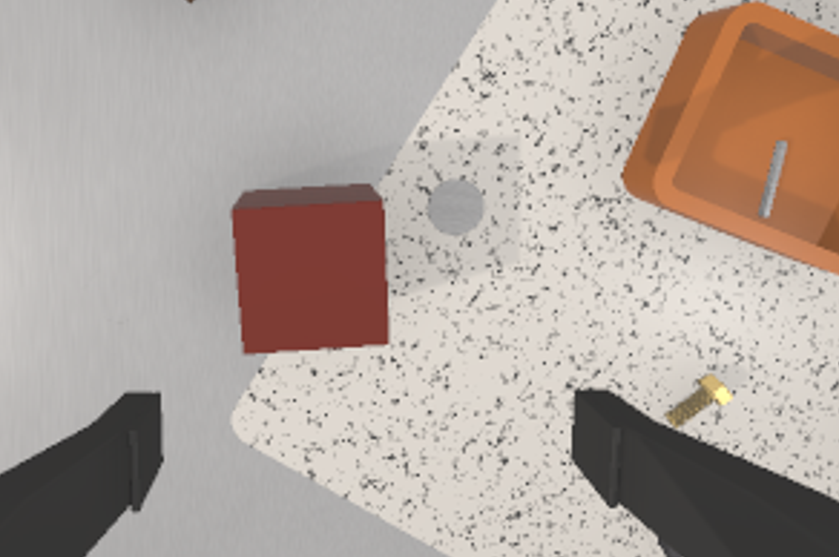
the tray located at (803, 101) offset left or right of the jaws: 185 mm to the right
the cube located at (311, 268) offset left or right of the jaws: 12 mm to the left
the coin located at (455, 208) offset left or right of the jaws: 46 mm to the right
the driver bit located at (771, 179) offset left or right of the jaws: 173 mm to the right
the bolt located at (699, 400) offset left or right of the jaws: 151 mm to the right
